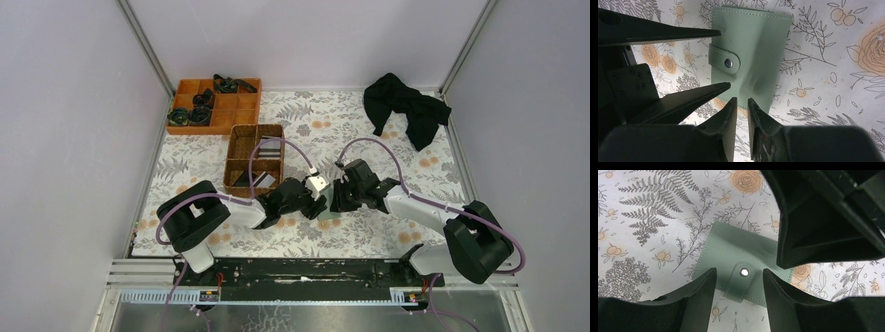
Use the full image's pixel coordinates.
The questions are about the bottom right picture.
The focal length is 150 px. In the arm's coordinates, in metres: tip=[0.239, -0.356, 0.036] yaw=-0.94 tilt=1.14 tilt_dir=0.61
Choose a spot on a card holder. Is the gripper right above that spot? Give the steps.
Card holder: at (733, 249)
Going straight down, the gripper lands at: (739, 272)
Gap right in the picture ≈ -0.008 m
Gap up in the picture ≈ 0.027 m
Picture right, in the arm's axes = (cos(yaw), sin(yaw)) = (cos(-0.94), sin(-0.94)) = (0.590, -0.808)
Picture up, in the arm's axes = (-sin(yaw), cos(yaw)) = (0.808, 0.590)
Move = gap right × picture right + gap up × picture up = -0.008 × (0.590, -0.808) + 0.027 × (0.808, 0.590) = (0.017, 0.022) m
Target = tip + move = (0.239, -0.356) + (0.017, 0.022) = (0.256, -0.334) m
Distance to move = √(0.017² + 0.022²) = 0.028 m
Lined up (within 0.02 m)? 0.028 ≥ 0.02, so no
